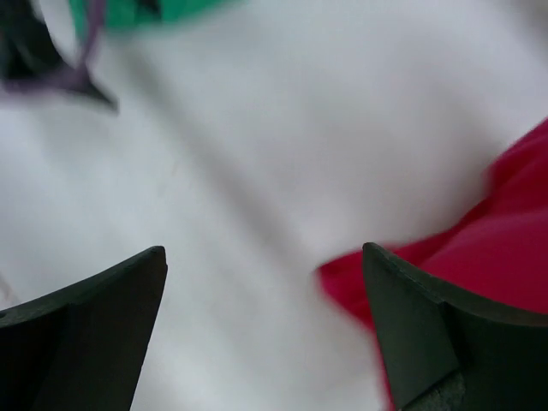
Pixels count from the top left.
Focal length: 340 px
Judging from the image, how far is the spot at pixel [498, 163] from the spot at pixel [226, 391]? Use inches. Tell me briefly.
About 16.0 in.
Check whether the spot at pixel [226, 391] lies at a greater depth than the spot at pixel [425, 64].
no
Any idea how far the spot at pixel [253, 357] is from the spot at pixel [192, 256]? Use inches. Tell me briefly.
roughly 4.9 in
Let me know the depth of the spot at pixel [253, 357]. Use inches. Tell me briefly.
Roughly 13.8 in.
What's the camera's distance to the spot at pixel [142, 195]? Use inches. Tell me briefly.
Estimated at 14.7 in.
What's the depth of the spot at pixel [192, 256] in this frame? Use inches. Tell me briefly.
Somewhere near 14.4 in.
